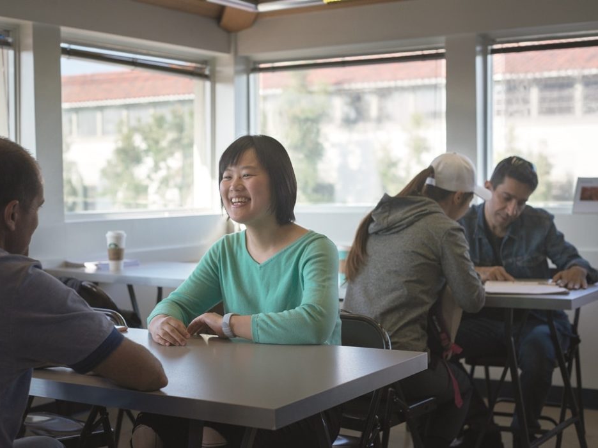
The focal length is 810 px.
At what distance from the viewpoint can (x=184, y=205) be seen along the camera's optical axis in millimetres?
5686

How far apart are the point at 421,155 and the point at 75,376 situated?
3.94 metres

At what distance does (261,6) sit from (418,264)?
1966 millimetres

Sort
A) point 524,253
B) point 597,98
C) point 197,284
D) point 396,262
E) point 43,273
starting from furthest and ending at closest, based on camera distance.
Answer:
point 597,98 > point 524,253 > point 396,262 > point 197,284 > point 43,273

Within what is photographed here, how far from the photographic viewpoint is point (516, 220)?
3.99 metres

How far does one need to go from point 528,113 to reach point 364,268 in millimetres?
2351

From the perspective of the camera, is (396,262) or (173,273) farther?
(173,273)

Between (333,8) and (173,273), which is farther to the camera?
(333,8)

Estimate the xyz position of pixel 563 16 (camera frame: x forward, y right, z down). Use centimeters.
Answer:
(464, 151, -118)

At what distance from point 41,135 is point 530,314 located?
271 centimetres

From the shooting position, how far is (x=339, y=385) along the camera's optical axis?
1.55m

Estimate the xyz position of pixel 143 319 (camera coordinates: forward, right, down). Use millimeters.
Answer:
(5087, -973, 596)

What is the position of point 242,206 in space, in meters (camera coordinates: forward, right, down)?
(2.27, -0.16, -0.05)

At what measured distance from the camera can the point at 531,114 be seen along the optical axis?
16.2 feet

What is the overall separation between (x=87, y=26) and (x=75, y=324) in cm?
353

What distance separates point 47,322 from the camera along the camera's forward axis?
1405 mm

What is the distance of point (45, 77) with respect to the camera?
4.43m

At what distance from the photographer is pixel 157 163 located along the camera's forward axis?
5.48 meters

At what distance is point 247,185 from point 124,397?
866 millimetres

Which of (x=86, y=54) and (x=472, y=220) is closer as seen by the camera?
(x=472, y=220)

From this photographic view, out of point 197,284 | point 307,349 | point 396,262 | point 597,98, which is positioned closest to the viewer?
point 307,349

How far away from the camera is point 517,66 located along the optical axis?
16.3 feet

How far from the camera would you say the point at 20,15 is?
13.9ft
